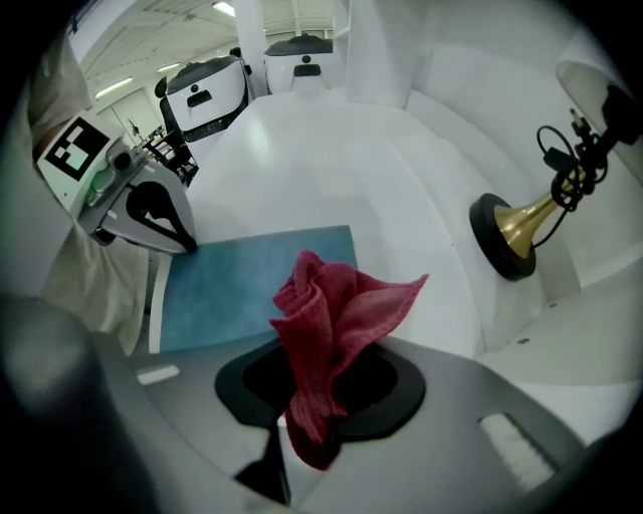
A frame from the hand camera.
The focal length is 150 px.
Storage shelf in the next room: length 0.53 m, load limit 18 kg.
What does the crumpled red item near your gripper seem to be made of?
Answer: It seems to be made of soft woven fabric.
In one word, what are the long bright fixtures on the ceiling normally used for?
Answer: Lighting
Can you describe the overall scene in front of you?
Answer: My gripper is over a white work surface, with a crumpled red cloth at its jaws and a flat blue-green mat nearby. On the right is an object with a brass-coloured stem, a round black base and a dark cord. On the left is another device with a black-and-white square marker, and more white and dark grey equipment stands in the background under ceiling lights.
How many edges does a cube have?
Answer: Twelve edges
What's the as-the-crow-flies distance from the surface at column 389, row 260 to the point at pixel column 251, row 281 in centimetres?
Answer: 13.7 cm
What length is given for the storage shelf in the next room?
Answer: The storage shelf's length is given as 0.53 m.
